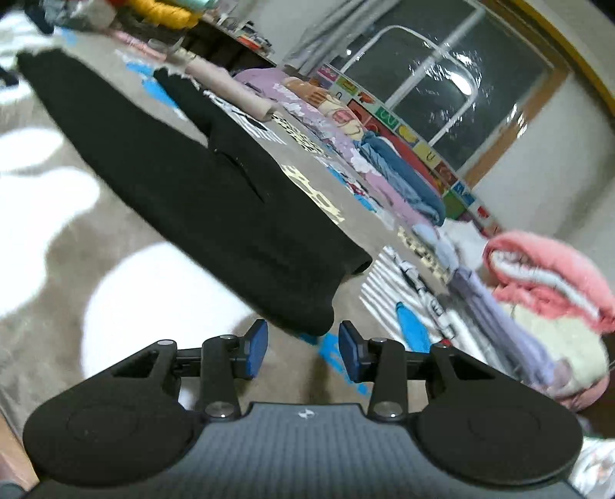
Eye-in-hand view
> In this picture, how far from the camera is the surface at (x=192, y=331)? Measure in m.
0.13
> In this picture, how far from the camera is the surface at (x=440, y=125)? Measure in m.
1.53
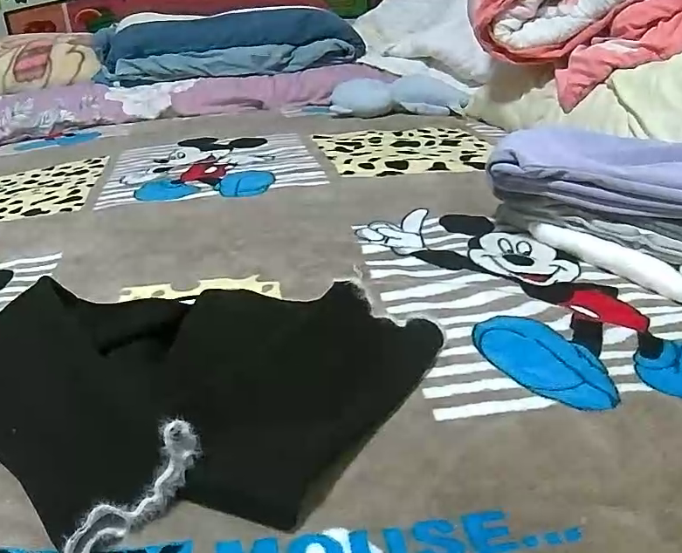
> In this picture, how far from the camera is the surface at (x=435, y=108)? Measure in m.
1.18
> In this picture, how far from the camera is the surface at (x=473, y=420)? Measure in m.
0.38
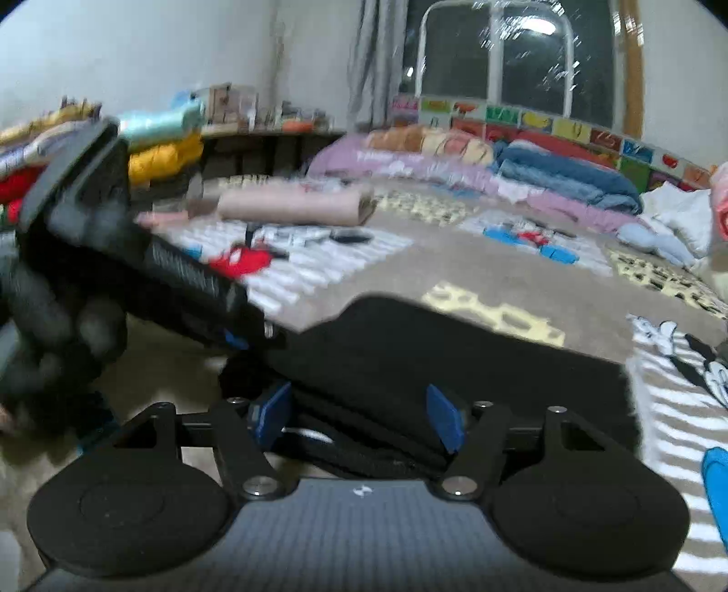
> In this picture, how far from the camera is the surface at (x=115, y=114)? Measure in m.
1.15
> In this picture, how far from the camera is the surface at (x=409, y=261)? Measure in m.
0.40
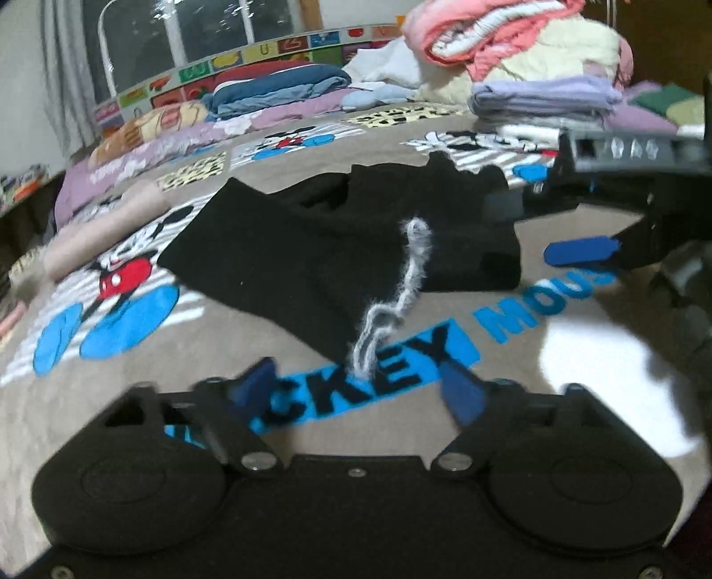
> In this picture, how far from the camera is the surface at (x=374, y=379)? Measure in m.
0.16
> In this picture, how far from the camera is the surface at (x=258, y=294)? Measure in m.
0.22
